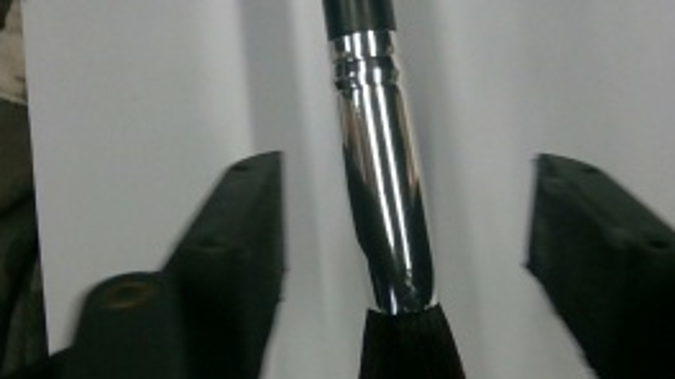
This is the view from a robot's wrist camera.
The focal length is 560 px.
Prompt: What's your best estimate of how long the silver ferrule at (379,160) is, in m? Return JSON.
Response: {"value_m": 0.044}

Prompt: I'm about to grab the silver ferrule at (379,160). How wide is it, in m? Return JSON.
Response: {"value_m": 0.011}

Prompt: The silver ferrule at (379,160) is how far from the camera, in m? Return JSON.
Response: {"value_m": 0.087}

